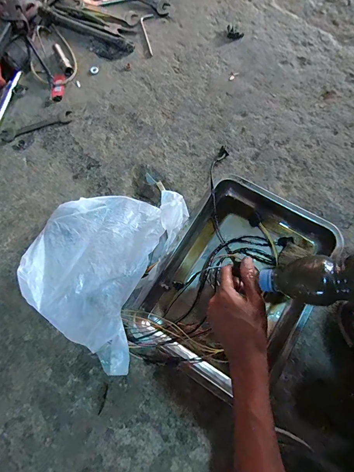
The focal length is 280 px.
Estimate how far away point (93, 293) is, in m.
0.44
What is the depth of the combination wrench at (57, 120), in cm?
62.5
